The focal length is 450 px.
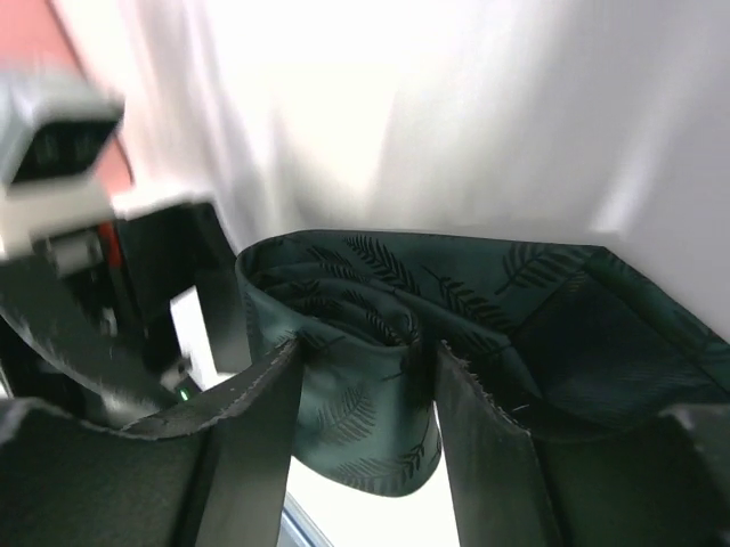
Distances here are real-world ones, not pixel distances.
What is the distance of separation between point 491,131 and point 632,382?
0.08 meters

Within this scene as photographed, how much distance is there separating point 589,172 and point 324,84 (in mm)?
104

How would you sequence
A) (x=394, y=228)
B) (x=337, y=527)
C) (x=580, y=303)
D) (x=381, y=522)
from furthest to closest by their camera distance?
(x=337, y=527), (x=381, y=522), (x=394, y=228), (x=580, y=303)

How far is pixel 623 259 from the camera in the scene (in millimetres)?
115

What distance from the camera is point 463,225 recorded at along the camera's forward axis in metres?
0.15

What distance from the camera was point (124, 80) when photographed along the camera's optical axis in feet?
1.03

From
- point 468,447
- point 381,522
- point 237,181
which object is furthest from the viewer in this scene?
point 381,522

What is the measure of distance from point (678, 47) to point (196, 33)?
21.0 centimetres

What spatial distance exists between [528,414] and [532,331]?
0.06m

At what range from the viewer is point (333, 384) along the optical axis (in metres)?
0.14

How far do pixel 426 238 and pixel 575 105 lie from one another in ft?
0.20

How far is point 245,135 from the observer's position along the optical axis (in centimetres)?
22.8

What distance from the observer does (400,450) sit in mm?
140

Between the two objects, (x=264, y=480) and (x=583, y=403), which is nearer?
(x=264, y=480)

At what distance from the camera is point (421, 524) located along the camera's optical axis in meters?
0.31

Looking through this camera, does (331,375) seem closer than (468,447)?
No

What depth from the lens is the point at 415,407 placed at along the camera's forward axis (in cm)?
13.6

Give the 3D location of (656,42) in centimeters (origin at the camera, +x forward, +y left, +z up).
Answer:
(8.8, -6.2, 5.0)

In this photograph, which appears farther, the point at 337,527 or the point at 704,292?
the point at 337,527

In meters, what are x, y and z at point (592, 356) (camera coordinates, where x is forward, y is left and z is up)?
(0.124, -0.067, -0.022)

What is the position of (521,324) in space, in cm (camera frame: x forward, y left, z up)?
(13.6, -5.0, -1.4)

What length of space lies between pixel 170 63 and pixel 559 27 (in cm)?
22.9

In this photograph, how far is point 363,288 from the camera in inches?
6.00
